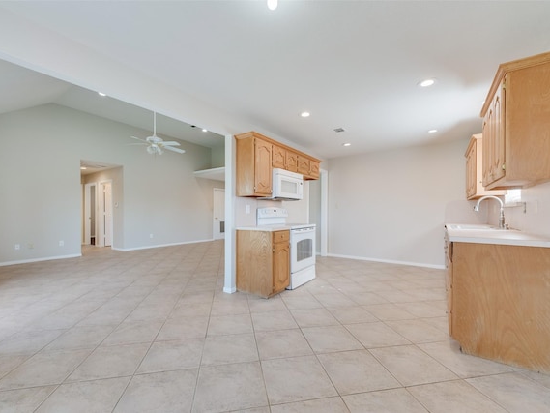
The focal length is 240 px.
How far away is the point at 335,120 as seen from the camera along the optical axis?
11.8 ft

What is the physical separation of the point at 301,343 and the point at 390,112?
3.06 meters

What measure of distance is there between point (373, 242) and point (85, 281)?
213 inches

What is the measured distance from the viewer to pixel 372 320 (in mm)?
2456

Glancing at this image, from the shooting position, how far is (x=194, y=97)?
288cm

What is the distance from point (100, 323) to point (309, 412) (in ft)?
7.11

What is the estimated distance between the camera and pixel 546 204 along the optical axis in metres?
1.88

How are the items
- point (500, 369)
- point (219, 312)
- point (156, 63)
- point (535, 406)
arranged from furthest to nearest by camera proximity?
1. point (219, 312)
2. point (156, 63)
3. point (500, 369)
4. point (535, 406)

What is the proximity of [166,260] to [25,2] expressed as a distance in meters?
4.55

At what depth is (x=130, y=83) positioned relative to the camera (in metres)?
2.30

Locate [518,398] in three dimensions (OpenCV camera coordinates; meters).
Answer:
(1.42, 1.11, 1.42)

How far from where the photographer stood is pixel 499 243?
5.74 ft

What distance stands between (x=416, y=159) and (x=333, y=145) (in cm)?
172

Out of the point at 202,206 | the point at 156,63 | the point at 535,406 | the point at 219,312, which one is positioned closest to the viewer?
the point at 535,406

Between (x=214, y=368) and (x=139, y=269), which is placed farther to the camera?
(x=139, y=269)

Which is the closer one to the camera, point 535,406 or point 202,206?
point 535,406

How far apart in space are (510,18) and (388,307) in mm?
2724

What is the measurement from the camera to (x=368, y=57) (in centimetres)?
214

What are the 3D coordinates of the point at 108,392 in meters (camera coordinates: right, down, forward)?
(-1.00, 1.12, 1.46)

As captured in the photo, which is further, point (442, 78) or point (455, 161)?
point (455, 161)

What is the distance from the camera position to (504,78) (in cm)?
174

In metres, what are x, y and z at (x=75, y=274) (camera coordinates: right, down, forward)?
(-3.39, 1.15, 4.10)

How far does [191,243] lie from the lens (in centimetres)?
796
